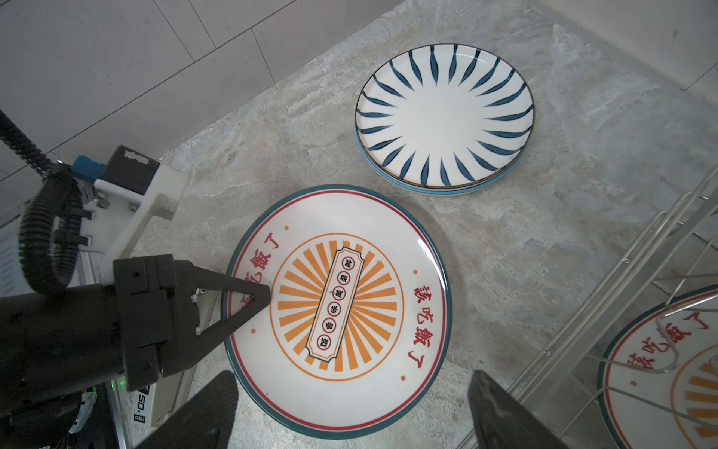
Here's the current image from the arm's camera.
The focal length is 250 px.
[INFO] the sunburst plate at [337, 311] range from camera: 248 mm
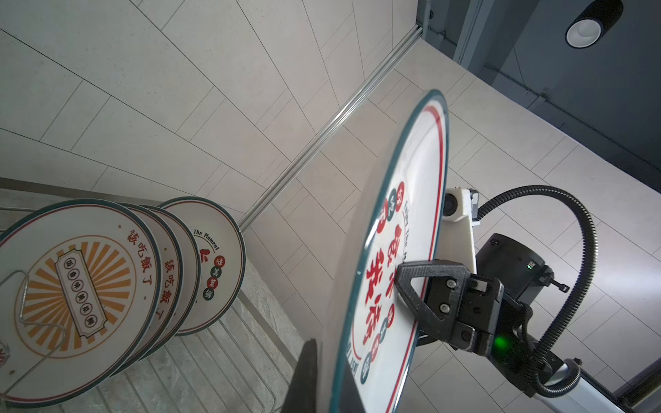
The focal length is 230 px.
[INFO] the plate at [404, 221] range from camera: 170 mm
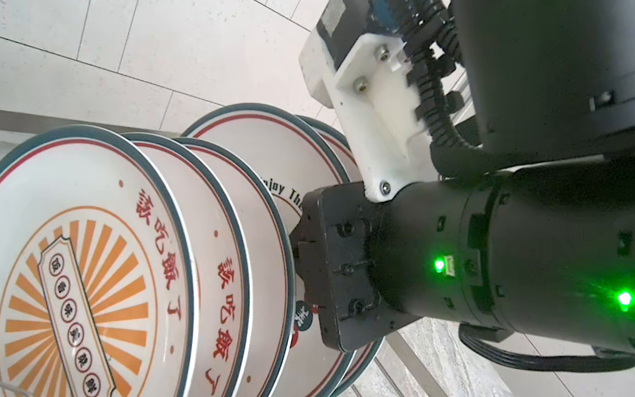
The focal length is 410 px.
[INFO] the orange sunburst at [74, 313] range from camera: 207 mm
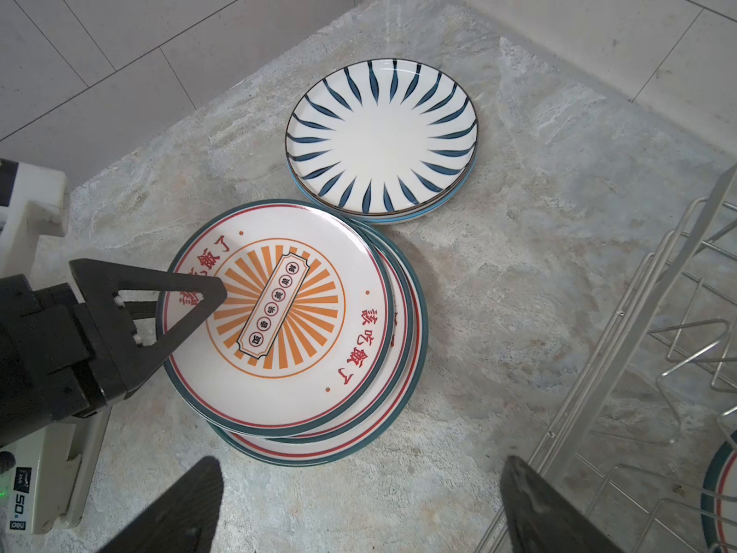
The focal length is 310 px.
[INFO] the spot at pixel [112, 271] range from camera: 162 mm
